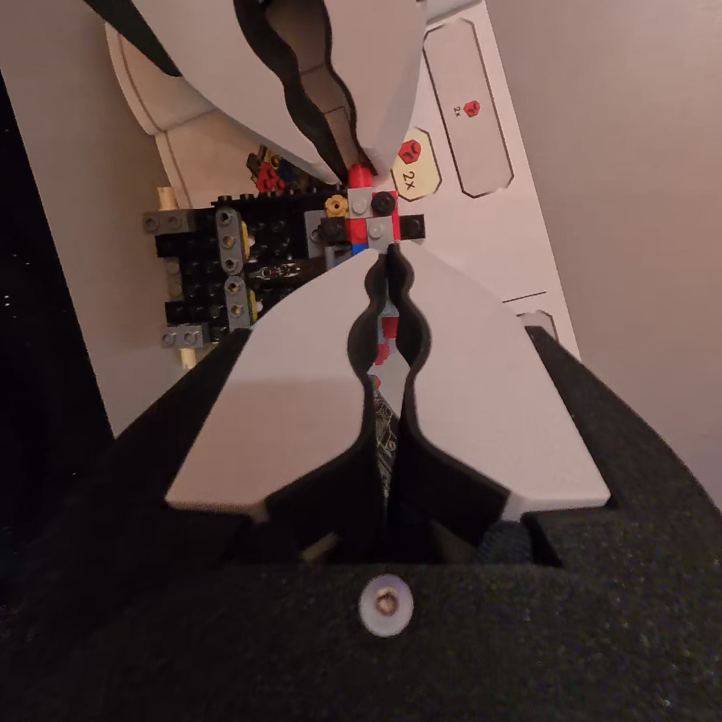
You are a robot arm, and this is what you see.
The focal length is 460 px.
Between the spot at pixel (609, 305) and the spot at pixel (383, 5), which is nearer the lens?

spot at pixel (383, 5)

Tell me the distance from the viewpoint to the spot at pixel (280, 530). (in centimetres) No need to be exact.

7

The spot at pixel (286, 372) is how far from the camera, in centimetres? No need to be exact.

9

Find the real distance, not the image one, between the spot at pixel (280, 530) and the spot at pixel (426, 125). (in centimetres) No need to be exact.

13

